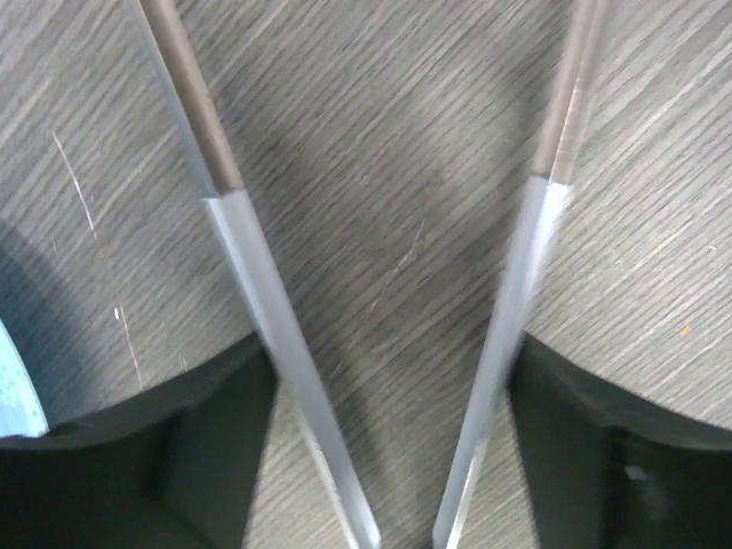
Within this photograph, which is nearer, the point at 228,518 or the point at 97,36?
the point at 228,518

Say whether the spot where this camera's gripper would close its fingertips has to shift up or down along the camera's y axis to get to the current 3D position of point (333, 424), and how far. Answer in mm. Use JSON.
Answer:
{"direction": "down", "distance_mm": 28}

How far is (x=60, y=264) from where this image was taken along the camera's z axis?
15.3 centimetres

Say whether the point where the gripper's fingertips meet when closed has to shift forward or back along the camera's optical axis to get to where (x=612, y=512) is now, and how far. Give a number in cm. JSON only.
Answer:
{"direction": "back", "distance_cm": 7.6}

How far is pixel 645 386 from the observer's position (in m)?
0.147

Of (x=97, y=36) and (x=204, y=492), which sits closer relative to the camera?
(x=204, y=492)

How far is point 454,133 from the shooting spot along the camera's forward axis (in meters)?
0.134

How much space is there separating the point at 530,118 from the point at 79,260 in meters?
0.137

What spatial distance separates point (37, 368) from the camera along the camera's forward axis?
0.163m

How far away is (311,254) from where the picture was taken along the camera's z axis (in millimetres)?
146

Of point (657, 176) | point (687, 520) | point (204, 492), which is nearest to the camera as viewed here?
point (687, 520)

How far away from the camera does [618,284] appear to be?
0.140 metres

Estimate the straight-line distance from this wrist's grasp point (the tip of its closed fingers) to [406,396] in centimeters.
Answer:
2.0

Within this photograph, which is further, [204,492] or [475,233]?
[475,233]

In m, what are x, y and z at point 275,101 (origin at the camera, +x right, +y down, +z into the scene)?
(-0.024, -0.047, 0.137)

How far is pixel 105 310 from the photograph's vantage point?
6.14 inches

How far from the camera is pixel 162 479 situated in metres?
0.078

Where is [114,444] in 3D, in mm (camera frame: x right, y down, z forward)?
(-33, 23, 67)

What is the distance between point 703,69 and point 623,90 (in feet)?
0.070

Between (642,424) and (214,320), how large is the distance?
0.120 m

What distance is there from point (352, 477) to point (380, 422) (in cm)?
2.2

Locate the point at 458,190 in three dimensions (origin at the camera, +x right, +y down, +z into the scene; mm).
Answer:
(26, -24, 138)

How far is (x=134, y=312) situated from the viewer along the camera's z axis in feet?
0.510

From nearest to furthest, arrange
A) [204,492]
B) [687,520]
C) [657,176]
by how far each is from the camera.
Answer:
[687,520], [204,492], [657,176]

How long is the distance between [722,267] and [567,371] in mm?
73

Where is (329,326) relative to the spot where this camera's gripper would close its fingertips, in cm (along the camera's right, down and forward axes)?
(-1.8, -0.4, 0.2)

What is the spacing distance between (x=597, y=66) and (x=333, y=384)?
11.8cm
